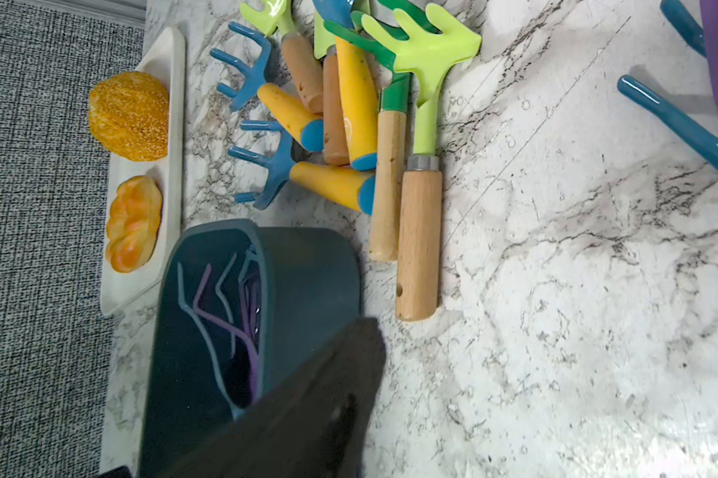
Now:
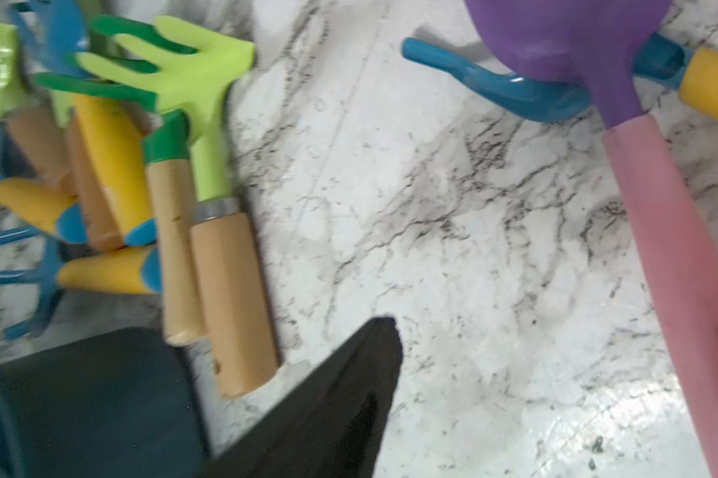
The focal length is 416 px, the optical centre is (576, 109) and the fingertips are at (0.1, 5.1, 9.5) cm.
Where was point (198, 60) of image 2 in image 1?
[437, 38]
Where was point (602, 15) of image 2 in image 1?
out of view
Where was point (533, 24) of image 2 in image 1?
out of view
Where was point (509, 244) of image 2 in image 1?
[676, 285]
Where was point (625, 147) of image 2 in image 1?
out of view
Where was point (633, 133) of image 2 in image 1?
out of view
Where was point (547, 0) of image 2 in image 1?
out of view
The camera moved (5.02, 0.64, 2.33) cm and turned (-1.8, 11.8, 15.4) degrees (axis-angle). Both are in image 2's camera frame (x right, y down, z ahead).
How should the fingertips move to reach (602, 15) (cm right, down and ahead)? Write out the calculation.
In image 1: out of view, so can't triangulate
Estimated depth ≈ 12.8 cm
Right of the camera ≈ 0.8 cm
Down from the camera ≈ -2.7 cm
From the fingertips = (right, down, depth) - fingertips = (0.8, -2.7, 12.8) - (0.1, 5.1, 9.5) = (0.7, -7.8, 3.3) cm
Is that point where the fingertips would close? no
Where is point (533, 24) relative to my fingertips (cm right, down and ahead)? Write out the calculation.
In image 1: out of view, so can't triangulate
Estimated depth ≈ 13.1 cm
Right of the camera ≈ -1.4 cm
Down from the camera ≈ -2.5 cm
From the fingertips = (right, down, depth) - fingertips = (-1.4, -2.5, 13.1) - (0.1, 5.1, 9.5) = (-1.5, -7.6, 3.6) cm
Is that point where the fingertips would close? no
